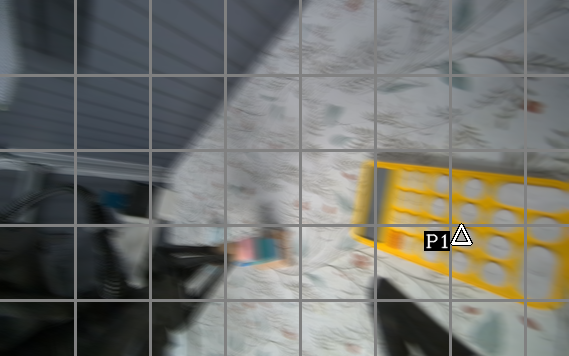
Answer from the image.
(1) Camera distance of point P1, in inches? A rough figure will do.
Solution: It's about 7 inches away.
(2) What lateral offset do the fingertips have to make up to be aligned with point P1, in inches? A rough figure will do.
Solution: Best guess: 6 inches right.
